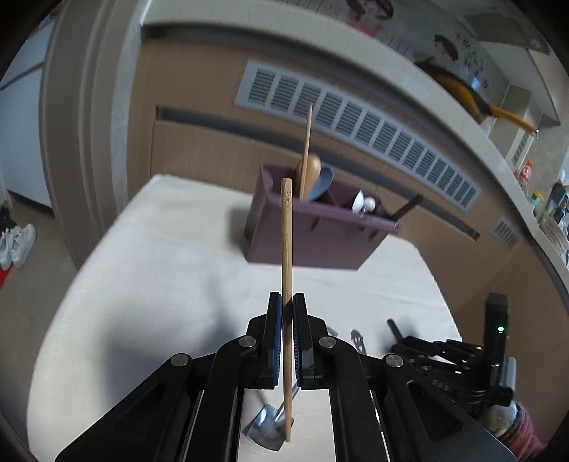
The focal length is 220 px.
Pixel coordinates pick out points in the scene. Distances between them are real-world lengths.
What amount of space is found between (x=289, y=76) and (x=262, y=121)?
87 millimetres

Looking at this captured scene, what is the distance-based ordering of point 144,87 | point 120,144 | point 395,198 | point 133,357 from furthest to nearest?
point 395,198, point 120,144, point 144,87, point 133,357

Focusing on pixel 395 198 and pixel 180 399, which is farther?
pixel 395 198

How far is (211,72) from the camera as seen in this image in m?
0.255

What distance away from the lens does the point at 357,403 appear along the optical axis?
45 millimetres

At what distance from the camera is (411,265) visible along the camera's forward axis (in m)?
0.417

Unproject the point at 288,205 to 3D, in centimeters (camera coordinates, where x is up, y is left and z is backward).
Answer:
(1.8, -0.2, -11.4)

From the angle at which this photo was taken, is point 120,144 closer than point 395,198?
Yes

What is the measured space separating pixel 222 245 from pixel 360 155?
11.05 inches

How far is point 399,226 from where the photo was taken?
26.8cm

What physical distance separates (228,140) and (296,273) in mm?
246

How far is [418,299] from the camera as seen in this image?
338 millimetres

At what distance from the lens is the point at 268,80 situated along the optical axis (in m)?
0.271

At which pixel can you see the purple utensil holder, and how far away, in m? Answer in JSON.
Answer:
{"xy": [313, 231], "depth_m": 0.247}

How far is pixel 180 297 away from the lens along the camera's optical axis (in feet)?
0.662

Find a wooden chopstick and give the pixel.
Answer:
(286, 248)

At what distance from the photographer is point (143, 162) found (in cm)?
34.7

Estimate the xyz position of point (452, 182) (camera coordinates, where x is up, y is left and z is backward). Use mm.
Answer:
(130, -379, -379)

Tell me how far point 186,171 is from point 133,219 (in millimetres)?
163
